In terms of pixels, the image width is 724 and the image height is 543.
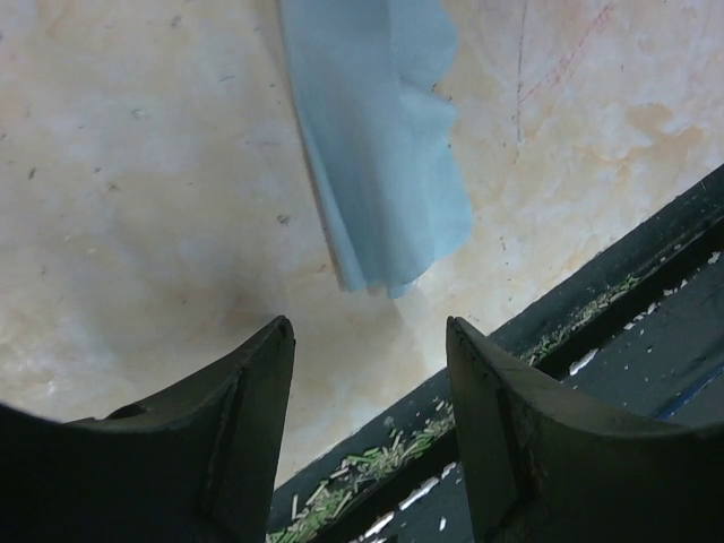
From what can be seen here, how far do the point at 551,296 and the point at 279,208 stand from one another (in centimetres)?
13.6

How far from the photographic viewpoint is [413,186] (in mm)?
151

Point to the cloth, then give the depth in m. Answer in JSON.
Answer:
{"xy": [379, 147], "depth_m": 0.141}

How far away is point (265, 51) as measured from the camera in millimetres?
136

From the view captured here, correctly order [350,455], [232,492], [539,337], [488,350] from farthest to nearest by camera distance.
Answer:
[539,337] > [350,455] > [488,350] > [232,492]

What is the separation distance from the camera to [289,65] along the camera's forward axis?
139mm

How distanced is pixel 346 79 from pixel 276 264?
63mm

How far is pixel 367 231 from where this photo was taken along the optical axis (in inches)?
6.09

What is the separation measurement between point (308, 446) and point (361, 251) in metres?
0.076

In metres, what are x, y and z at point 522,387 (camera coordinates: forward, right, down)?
(0.088, 0.031, 0.023)

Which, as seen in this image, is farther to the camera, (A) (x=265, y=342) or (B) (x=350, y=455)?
(B) (x=350, y=455)

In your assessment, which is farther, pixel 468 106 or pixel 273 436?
pixel 468 106

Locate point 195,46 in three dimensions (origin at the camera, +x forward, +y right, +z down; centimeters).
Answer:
(12.9, -5.1, -6.6)

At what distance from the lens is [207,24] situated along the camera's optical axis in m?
0.129

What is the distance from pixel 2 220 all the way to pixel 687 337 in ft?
0.961

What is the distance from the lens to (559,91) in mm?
176

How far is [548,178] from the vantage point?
182mm

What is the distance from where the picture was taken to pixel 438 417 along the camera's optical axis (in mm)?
203
